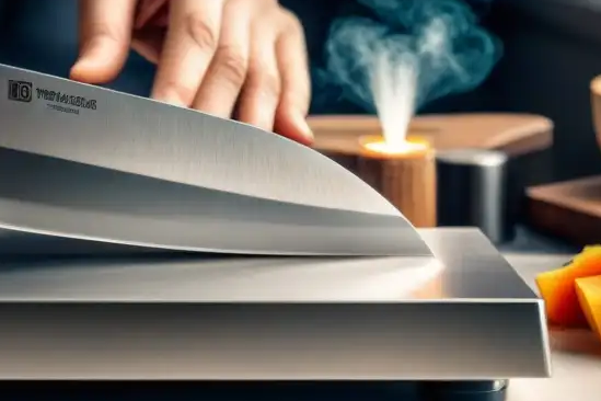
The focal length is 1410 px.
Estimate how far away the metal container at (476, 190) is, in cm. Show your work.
Edges: (492, 150), (493, 243)
Actual size ≈ 7.2 cm
Apparent size = sqrt((493 - 492)^2 + (243 - 150)^2) = 93 px
Distance = focal length * actual size / apparent size = 1410 * 7.2 / 93 = 109.2 cm
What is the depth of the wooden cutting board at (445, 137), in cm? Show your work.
Edges: (313, 134), (554, 134)
Actual size ≈ 20.8 cm
Apparent size = 554 - 313 = 241 px
Distance = focal length * actual size / apparent size = 1410 * 20.8 / 241 = 121.7 cm
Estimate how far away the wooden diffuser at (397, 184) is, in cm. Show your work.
Edges: (417, 136), (417, 227)
Actual size ≈ 6.4 cm
Apparent size = 227 - 136 = 91 px
Distance = focal length * actual size / apparent size = 1410 * 6.4 / 91 = 99.2 cm
